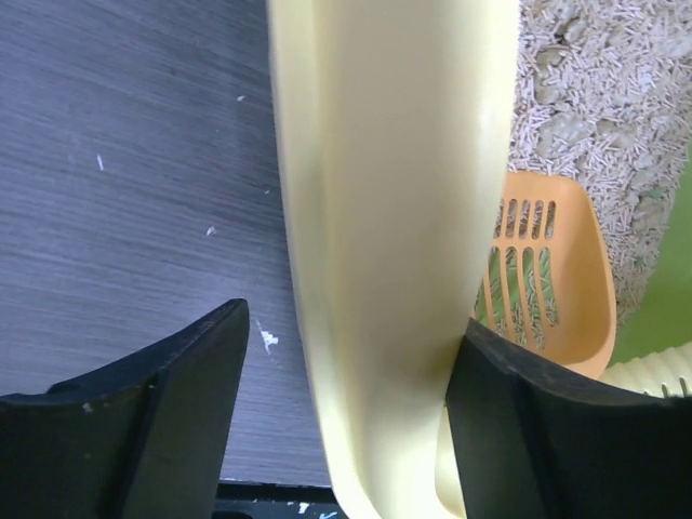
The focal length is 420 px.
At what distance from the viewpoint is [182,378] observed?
0.292ft

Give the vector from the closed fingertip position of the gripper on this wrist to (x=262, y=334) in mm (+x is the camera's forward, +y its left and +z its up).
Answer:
(87, 45, -24)

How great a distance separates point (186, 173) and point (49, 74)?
65mm

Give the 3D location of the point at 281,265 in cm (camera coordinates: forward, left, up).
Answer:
(22.7, 3.5, -0.2)

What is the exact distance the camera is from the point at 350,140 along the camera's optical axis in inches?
3.86

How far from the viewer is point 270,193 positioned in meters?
0.214

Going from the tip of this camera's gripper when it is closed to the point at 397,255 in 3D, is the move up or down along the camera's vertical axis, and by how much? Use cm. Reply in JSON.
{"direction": "up", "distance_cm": 1.8}

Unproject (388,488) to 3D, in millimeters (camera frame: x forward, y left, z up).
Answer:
(157, -16, -85)

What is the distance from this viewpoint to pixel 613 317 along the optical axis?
0.709 ft

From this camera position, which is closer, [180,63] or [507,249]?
[180,63]

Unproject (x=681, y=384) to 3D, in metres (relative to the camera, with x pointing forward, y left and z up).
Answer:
(0.226, -0.181, -0.066)

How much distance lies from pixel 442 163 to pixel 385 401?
0.258 feet

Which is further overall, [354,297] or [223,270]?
[223,270]

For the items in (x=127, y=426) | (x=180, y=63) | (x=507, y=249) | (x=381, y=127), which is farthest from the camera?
(x=507, y=249)

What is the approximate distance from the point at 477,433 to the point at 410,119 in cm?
7.5

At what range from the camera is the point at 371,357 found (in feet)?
0.400

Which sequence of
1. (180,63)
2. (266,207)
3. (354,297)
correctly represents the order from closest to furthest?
(354,297)
(180,63)
(266,207)

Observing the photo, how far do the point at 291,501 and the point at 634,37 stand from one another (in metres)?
0.344

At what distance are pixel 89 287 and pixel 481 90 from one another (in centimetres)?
20.0

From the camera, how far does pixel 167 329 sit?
0.722 ft

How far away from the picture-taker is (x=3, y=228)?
0.609ft

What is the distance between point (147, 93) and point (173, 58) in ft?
0.063

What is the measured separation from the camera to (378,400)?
0.132 metres

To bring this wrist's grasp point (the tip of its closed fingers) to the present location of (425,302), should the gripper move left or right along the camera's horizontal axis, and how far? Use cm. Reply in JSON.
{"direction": "right", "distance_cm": 2.1}

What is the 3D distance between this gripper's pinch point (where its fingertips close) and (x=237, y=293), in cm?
9.4

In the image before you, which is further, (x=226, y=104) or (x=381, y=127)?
(x=226, y=104)

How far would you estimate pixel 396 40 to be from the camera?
0.267 ft
